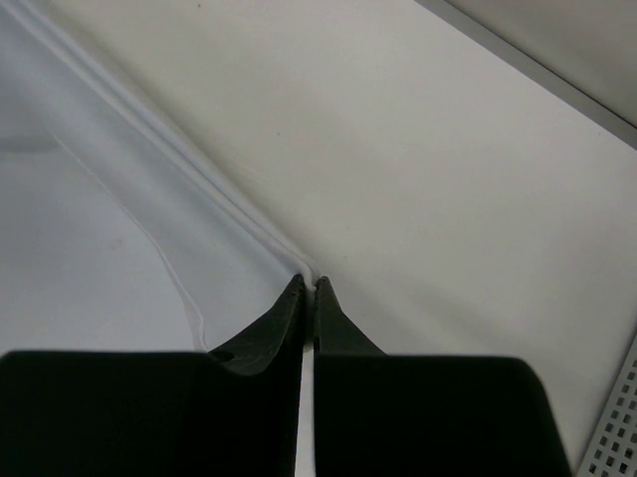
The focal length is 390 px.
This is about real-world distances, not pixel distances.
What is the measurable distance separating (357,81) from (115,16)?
18.1 centimetres

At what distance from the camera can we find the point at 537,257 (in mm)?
310

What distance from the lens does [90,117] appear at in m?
0.265

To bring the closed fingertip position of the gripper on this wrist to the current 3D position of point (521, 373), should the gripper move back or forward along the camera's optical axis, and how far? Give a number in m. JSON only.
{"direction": "back", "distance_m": 0.116}

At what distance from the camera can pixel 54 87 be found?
0.263m

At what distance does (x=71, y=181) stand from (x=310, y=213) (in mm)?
165

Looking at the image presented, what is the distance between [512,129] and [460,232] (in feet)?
0.323

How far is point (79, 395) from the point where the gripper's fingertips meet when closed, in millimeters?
118

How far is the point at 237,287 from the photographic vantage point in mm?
265

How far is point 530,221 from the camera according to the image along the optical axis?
1.024ft

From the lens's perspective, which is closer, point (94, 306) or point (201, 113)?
point (94, 306)

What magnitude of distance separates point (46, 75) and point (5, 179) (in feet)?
0.248

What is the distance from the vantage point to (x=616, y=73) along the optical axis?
317mm

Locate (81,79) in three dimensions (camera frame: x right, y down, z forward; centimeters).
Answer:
(-16.8, -10.6, 26.4)

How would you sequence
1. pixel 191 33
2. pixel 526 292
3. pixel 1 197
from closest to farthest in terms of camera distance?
1. pixel 1 197
2. pixel 191 33
3. pixel 526 292

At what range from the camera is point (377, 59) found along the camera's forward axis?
30.6 cm

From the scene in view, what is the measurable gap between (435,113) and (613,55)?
0.487ft

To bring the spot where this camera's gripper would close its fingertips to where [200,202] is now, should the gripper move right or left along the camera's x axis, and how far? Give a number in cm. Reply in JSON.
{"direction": "left", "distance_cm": 8.0}

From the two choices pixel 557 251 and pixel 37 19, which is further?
pixel 557 251

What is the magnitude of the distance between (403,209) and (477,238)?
2.50 inches

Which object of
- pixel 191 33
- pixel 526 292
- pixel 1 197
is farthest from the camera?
pixel 526 292

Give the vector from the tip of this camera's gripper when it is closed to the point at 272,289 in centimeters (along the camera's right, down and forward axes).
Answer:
(-3.0, 1.6, 10.8)

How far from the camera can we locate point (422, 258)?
0.295 meters

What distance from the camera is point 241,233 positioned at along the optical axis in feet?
0.844

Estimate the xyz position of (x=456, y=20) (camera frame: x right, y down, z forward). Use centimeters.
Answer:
(10.8, -18.0, 32.3)

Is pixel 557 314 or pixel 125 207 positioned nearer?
pixel 125 207

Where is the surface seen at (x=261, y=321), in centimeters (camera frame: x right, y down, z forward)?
(-1.7, 2.2, 9.9)
